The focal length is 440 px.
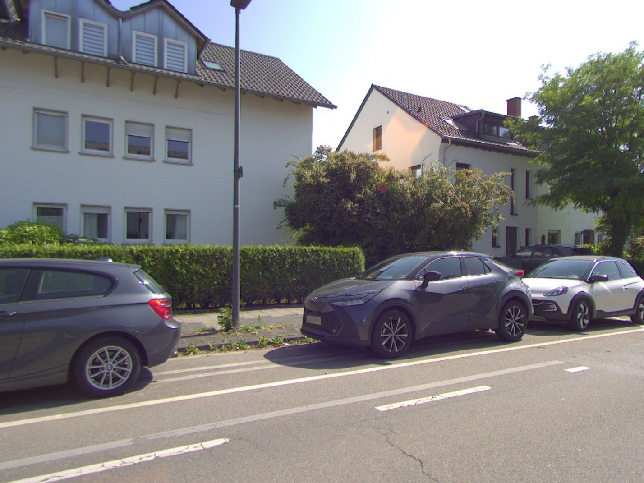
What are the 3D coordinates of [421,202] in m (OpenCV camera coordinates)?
(3.36, -1.26, 14.82)

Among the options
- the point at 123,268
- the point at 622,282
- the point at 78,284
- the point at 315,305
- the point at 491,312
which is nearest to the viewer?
the point at 78,284

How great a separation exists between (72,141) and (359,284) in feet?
38.8

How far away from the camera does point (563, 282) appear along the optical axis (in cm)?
874

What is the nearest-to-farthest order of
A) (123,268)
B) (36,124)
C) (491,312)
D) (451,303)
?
(123,268) < (451,303) < (491,312) < (36,124)

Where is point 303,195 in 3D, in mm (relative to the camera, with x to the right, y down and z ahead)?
(-628, -1484, 15059)

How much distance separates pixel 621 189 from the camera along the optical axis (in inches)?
707

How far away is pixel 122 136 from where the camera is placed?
14.8 m

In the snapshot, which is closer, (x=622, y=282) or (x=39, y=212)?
(x=622, y=282)

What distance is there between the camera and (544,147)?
22.6 m

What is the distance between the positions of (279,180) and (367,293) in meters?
11.6

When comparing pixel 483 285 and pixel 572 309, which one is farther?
pixel 572 309

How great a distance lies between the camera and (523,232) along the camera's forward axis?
2422 cm

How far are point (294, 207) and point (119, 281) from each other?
11180mm

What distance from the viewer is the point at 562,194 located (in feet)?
77.4

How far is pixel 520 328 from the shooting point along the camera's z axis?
783 centimetres

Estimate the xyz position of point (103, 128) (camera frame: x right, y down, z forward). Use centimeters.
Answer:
(-816, -408, 1700)

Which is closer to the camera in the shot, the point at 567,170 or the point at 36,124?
the point at 36,124

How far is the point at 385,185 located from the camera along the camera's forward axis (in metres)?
15.2

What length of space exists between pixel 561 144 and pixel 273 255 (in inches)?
575

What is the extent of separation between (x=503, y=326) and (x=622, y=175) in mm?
13187

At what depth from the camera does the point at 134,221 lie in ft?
57.0

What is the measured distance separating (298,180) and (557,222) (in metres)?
17.6
